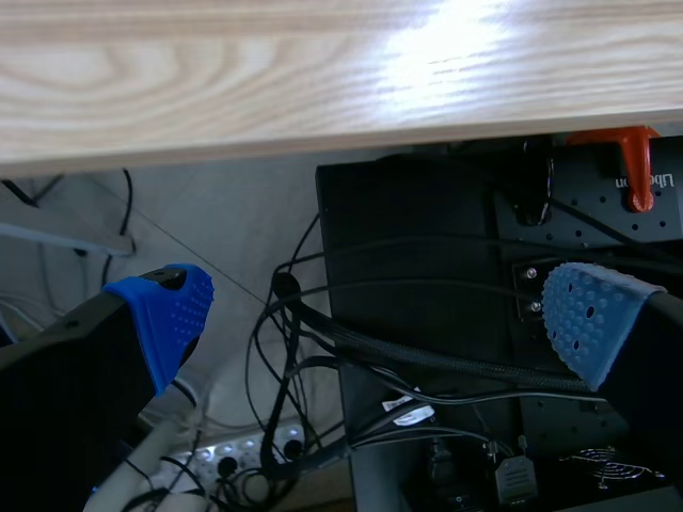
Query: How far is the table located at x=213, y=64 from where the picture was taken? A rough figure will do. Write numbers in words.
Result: one hundred thirty-eight millimetres
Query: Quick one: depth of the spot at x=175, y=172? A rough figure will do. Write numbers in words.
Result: eight hundred twenty-four millimetres
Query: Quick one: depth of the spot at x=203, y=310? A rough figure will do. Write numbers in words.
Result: one hundred nine millimetres
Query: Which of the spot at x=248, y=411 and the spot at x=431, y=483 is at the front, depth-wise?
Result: the spot at x=431, y=483
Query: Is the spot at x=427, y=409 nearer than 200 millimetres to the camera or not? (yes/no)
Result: no
